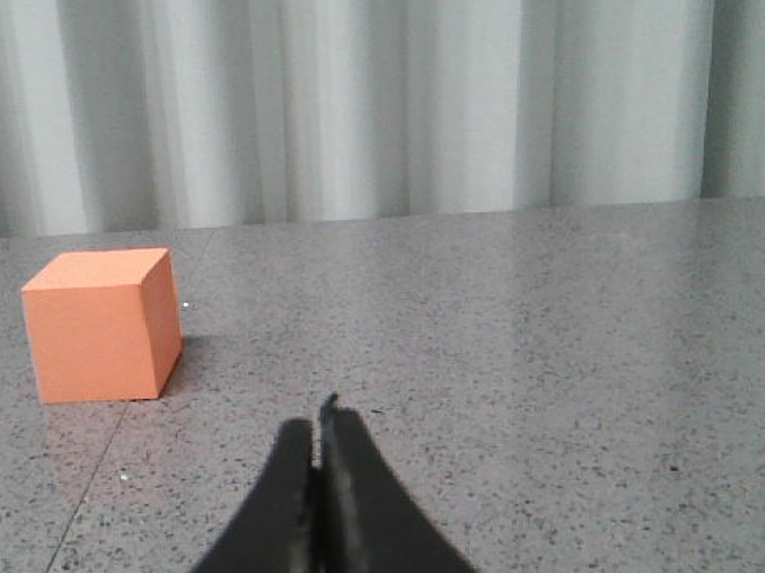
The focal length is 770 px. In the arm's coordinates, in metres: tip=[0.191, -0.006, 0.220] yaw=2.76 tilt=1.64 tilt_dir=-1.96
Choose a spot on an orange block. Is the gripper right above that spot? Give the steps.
Orange block: at (98, 308)
Going straight down, the gripper lands: below the image
Error right in the image ≈ -0.112 m
Error up in the image ≈ 0.255 m
Image right, in the arm's axes = (cos(yaw), sin(yaw)) = (cos(2.76), sin(2.76)) = (-0.928, 0.372)
Image up, in the arm's axes = (-sin(yaw), cos(yaw)) = (-0.372, -0.928)
Move = error right * image right + error up * image up = -0.112 * (-0.928, 0.372) + 0.255 * (-0.372, -0.928) = (0.009, -0.278) m
New position = tip + move = (0.191, -0.006) + (0.009, -0.278) = (0.200, -0.284) m
Length of the move = sqrt(0.009^2 + (-0.278)^2) = 0.278 m
Lined up (within 0.02 m)? 0.278 >= 0.02, so no
